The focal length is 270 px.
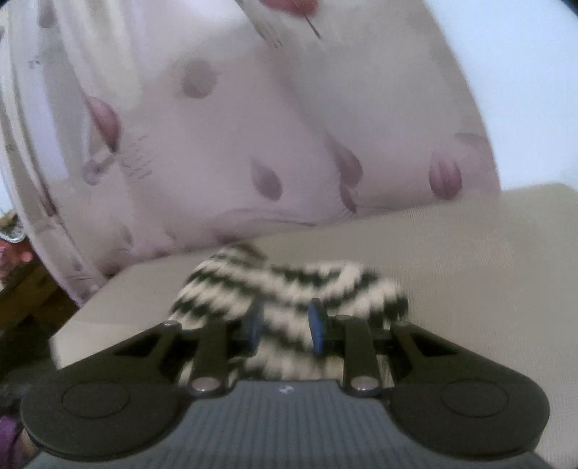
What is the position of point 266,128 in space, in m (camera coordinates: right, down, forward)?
(-0.040, -0.192, 0.410)

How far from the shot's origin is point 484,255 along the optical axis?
0.789ft

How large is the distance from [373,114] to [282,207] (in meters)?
0.238

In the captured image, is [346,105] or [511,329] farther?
[346,105]

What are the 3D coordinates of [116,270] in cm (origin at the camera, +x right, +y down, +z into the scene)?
(-59.0, 8.3, 77.6)

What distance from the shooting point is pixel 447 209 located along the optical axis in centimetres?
34.1

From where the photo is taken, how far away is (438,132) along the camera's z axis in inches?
12.74

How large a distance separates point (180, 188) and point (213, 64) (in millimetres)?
253

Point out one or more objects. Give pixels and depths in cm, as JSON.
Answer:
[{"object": "lilac bud-print fabric", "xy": [253, 126], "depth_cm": 41.3}]

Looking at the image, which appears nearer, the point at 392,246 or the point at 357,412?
the point at 357,412

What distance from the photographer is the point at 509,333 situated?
0.160m

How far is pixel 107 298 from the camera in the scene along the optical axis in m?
0.600

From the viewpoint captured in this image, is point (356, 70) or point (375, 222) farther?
point (375, 222)

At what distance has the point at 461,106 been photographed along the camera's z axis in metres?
0.291

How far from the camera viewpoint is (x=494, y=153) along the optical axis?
317 millimetres

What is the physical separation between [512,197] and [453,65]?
0.206m

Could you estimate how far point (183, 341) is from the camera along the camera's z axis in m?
0.081

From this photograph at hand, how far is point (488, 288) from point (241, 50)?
1.493 ft
